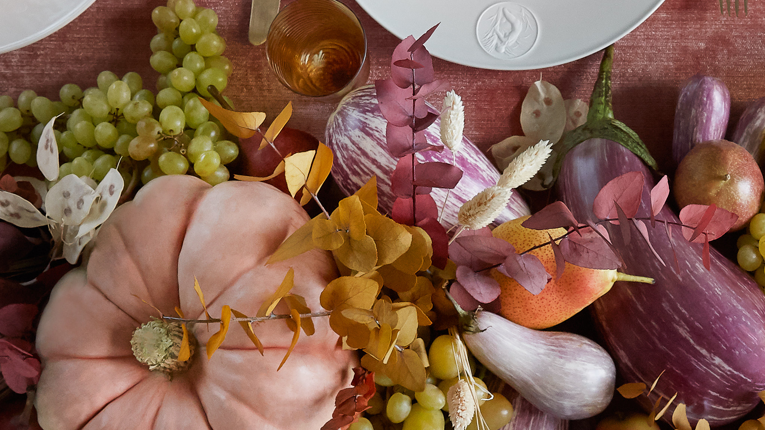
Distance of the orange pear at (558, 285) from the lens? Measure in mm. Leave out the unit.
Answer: 730
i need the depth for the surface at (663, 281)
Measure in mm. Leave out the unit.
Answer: 761
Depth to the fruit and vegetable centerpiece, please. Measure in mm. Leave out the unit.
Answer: 731
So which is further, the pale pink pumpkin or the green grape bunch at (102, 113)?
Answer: green grape bunch
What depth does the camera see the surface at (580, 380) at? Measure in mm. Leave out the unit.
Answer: 760
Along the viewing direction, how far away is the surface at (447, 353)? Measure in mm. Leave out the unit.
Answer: 729
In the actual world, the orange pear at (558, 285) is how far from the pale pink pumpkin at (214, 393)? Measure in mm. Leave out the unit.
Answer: 215
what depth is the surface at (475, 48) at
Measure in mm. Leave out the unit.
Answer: 849
